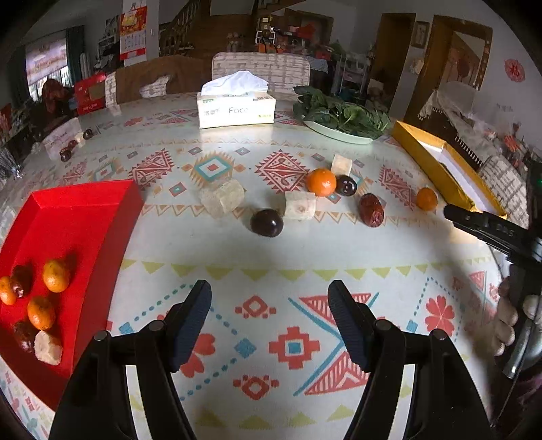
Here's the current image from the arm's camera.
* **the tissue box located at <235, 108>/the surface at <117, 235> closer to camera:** the surface at <117, 235>
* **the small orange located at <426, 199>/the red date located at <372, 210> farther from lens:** the small orange
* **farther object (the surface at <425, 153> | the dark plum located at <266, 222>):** the surface at <425, 153>
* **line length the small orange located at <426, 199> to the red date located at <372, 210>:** 4.8 in
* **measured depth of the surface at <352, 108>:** 13.2 in
